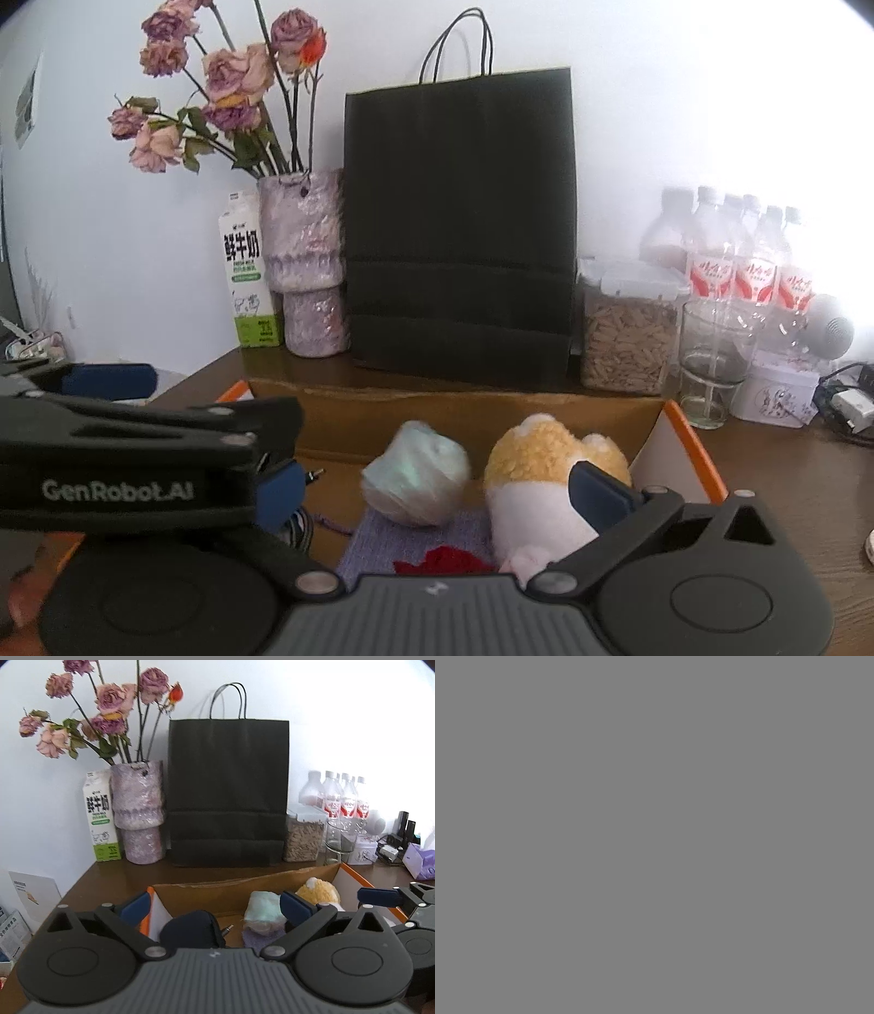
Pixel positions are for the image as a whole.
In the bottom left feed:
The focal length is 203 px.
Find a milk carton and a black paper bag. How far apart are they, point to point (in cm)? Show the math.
Milk carton: pixel (101, 821), depth ≈ 44.4 cm
Black paper bag: pixel (228, 791), depth ≈ 41.1 cm
Difference across the image ≈ 31.4 cm
Depth difference = 44.4 - 41.1 = 3.3 cm
Distance = √(difference across the image² + depth difference²) = √(31.4² + 3.3²) = 31.6 cm
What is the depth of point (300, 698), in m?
0.41
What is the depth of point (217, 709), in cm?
43.4
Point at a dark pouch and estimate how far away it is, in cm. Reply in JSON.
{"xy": [190, 928], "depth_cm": 20.5}
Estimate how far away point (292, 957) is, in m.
0.06
